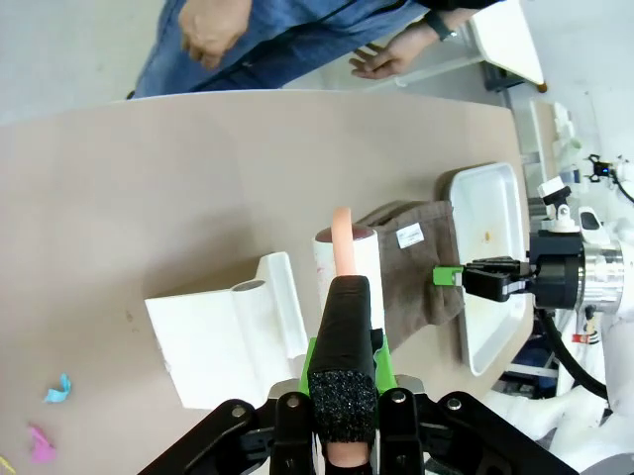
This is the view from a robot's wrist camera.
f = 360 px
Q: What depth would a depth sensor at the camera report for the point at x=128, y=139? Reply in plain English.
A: It's roughly 25.5 cm from the lens.
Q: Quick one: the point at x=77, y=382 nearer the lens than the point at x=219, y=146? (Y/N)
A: Y.
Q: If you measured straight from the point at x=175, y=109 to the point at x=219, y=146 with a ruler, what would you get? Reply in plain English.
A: Looks like 5.3 cm.
